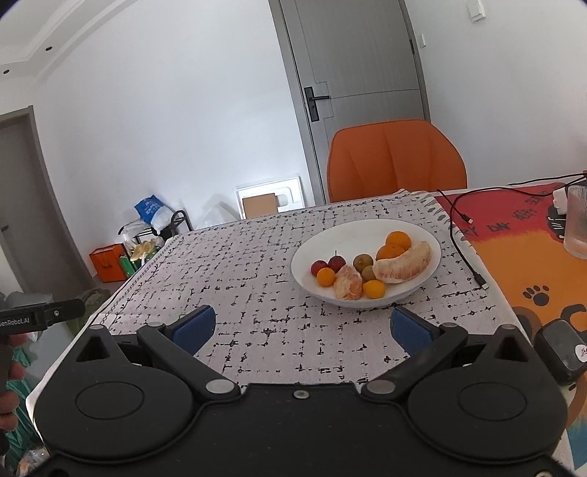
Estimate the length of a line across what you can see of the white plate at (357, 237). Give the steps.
True size: about 19.9 cm
Edge pixels: (291, 272), (441, 255)
Size in pixels = sqrt((441 - 291)^2 + (272 - 255)^2) = 151 px
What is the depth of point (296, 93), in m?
1.591
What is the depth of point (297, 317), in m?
0.331
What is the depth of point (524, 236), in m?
0.363
